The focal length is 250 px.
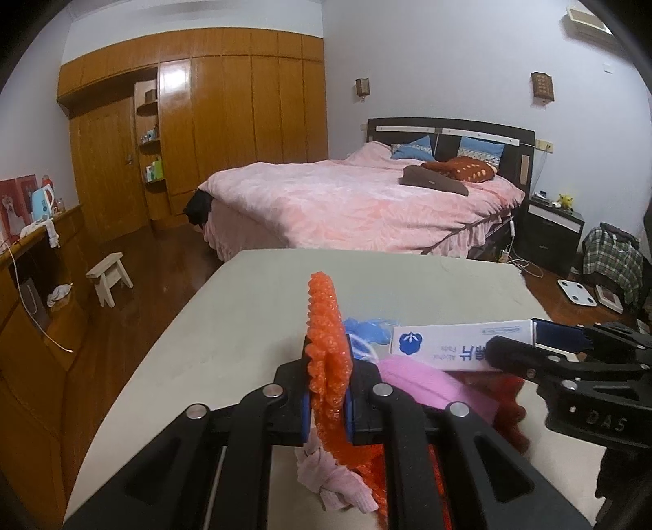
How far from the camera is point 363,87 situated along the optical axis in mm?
2341

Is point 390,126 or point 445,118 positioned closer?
point 445,118

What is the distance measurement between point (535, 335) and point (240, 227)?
3.395ft

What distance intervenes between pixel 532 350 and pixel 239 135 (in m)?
3.200

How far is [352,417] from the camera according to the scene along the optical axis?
0.071 m

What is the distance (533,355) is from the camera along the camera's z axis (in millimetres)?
90

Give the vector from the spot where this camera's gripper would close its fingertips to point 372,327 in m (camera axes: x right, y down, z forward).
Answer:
(0.039, 0.006, 0.071)

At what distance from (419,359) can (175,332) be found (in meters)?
0.299

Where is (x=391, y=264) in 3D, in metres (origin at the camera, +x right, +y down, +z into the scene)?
(0.113, -0.023, 0.419)

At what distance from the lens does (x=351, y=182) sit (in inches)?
39.24

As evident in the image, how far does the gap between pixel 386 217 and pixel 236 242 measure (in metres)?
0.697

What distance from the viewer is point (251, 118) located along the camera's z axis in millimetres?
2500

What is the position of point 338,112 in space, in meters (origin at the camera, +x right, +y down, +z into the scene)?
(0.173, -2.271, 2.891)

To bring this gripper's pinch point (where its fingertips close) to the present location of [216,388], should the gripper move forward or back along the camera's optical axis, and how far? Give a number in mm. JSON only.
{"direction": "forward", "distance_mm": 85}

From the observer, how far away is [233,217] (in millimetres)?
1066

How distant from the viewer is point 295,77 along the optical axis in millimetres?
2532

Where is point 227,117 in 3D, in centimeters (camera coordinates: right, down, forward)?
(-114.7, -188.8, 232.5)

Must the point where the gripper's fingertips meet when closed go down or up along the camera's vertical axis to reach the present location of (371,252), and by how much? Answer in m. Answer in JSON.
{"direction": "up", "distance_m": 0.084}

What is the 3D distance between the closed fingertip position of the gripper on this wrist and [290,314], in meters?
0.193

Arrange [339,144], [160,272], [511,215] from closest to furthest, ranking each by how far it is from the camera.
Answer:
[511,215]
[160,272]
[339,144]

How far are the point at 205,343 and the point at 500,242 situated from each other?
5.616 ft

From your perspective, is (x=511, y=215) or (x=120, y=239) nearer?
(x=511, y=215)

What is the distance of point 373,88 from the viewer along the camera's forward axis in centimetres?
230.6

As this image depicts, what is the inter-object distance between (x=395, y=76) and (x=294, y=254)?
2811mm

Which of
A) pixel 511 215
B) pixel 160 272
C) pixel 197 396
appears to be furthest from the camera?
pixel 160 272

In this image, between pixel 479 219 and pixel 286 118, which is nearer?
pixel 479 219

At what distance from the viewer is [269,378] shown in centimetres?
22.9
